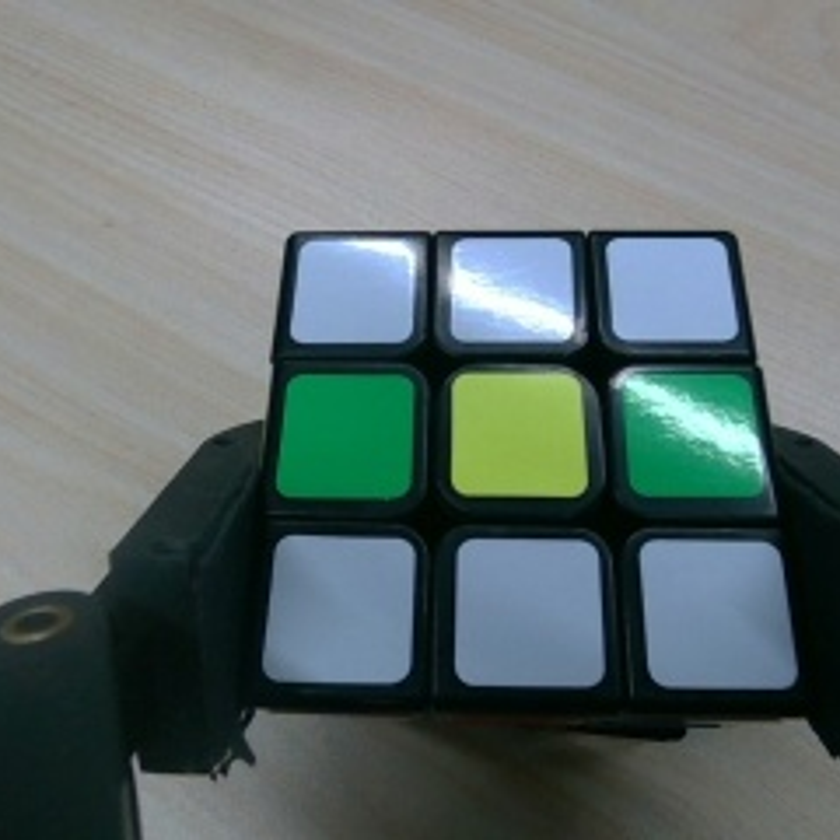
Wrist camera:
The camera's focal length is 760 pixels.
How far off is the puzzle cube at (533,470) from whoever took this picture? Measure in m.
~0.074 metres
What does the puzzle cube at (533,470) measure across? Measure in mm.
~50 millimetres
